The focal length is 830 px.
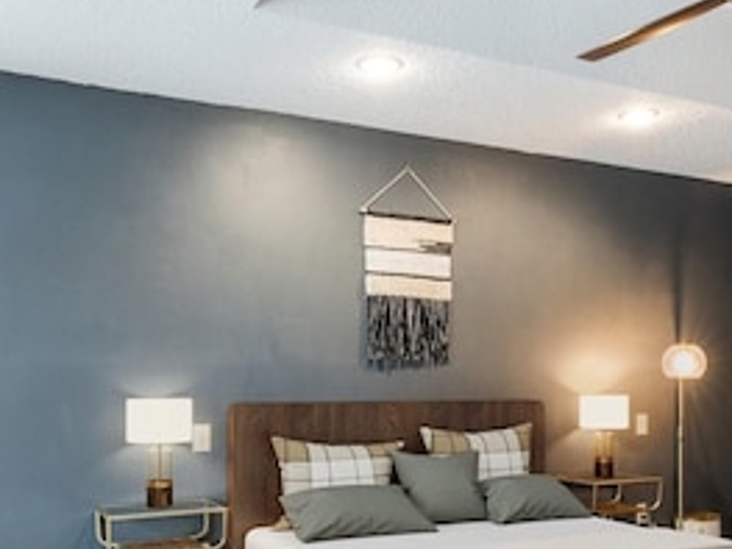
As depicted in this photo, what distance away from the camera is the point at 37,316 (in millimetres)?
3809

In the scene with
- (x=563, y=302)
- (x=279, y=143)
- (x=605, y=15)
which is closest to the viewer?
(x=605, y=15)

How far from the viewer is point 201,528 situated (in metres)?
4.03

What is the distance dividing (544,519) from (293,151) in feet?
7.56

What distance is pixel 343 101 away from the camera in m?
4.31

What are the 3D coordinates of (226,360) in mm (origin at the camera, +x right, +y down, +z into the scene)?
(-719, 455, 4217)

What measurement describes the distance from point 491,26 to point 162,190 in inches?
68.2

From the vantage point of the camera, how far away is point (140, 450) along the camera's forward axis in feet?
13.0

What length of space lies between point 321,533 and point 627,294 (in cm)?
293

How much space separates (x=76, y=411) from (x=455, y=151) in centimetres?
260

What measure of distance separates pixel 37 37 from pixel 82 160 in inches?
24.9

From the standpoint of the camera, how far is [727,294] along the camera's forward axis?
19.5 feet

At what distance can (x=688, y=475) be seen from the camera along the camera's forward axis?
18.4 ft

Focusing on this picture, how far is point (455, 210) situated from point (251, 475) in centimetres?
197

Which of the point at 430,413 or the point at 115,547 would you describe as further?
the point at 430,413

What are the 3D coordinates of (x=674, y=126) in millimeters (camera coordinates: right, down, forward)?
(1681, -781, 4678)

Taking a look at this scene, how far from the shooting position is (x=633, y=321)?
553cm

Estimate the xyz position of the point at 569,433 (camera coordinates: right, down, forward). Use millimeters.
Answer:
(1294, 1025, 5216)

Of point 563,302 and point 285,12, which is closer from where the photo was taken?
point 285,12

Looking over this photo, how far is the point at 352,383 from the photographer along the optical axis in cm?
454

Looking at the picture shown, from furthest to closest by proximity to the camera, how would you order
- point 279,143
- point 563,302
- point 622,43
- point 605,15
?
point 563,302 → point 279,143 → point 605,15 → point 622,43

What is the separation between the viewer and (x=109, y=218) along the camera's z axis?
4018 mm

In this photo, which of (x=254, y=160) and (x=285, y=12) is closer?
(x=285, y=12)
